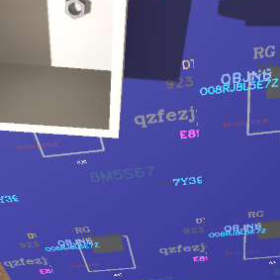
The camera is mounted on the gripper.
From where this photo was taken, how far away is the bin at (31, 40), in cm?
28.9
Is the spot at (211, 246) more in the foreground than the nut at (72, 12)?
no
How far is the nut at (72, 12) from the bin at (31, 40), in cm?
3.9
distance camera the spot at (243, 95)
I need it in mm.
320
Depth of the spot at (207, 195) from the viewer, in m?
0.391
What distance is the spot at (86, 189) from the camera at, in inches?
15.3
